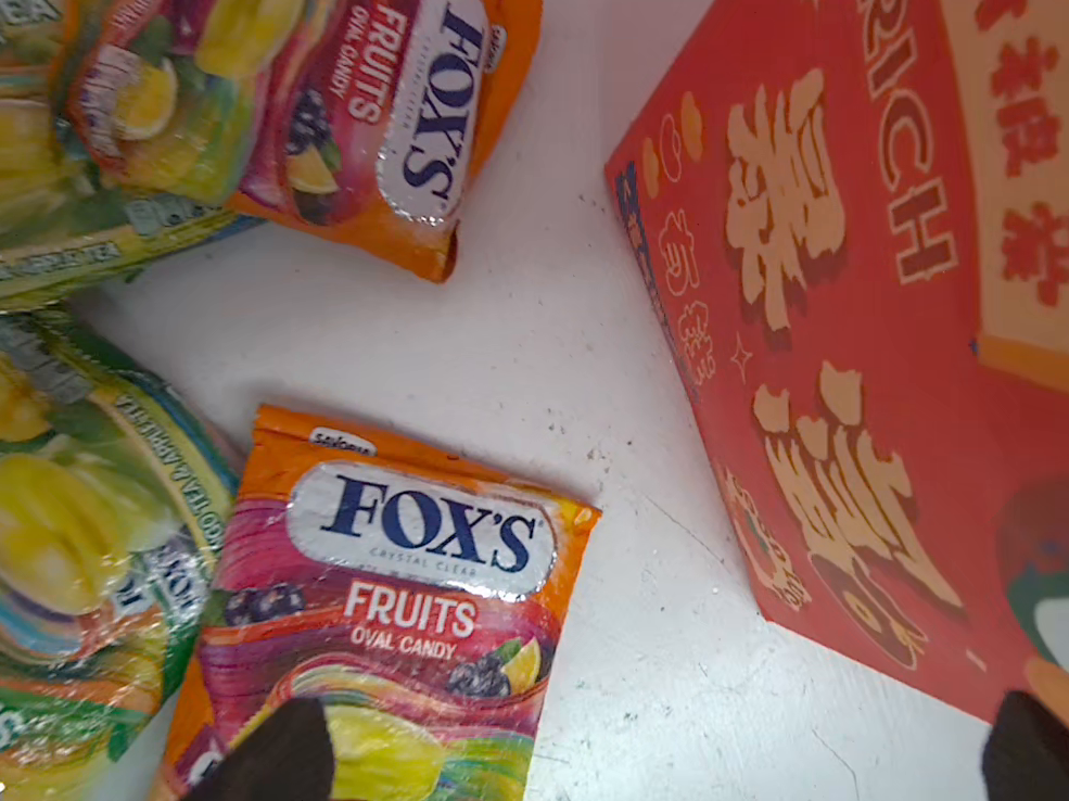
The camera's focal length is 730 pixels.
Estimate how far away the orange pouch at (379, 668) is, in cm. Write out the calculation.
Real span ≈ 12.1 cm
Edge pixels: (204, 619), (541, 714)
Span in the image = √((541 − 204)² + (714 − 619)²) = 350 px
Distance from the camera = focal length × real span / span in the image = 730 × 12.1 / 350 = 25.2 cm
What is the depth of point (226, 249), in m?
0.289
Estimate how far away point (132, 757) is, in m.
0.257
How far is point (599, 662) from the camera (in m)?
0.306
